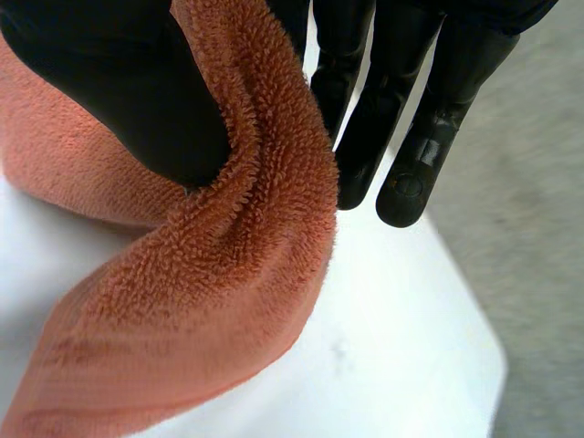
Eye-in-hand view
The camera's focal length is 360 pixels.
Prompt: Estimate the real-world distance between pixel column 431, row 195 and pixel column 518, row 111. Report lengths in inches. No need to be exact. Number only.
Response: 8

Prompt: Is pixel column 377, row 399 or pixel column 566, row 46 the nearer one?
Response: pixel column 377, row 399

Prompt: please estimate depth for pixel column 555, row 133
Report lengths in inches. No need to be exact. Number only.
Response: 21

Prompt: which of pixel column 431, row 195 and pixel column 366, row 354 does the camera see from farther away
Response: pixel column 431, row 195

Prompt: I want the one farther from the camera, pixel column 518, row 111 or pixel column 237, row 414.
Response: pixel column 518, row 111

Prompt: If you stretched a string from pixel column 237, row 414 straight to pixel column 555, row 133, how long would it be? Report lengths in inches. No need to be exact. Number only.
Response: 23

